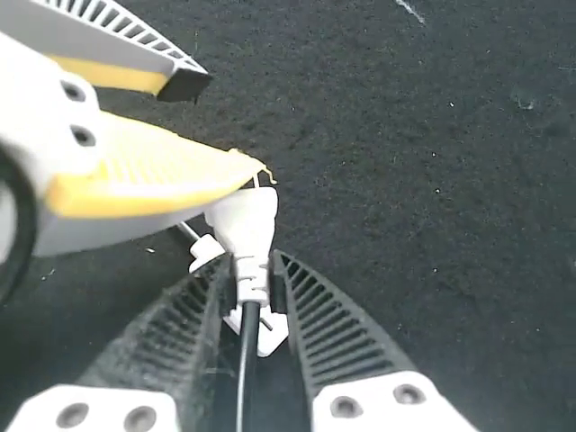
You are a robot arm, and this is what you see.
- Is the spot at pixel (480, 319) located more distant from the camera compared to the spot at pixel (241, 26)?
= no
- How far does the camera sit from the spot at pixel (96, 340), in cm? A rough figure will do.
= 17
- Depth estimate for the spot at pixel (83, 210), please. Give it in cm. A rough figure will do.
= 8
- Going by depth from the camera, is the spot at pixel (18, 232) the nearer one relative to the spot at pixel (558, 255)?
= yes
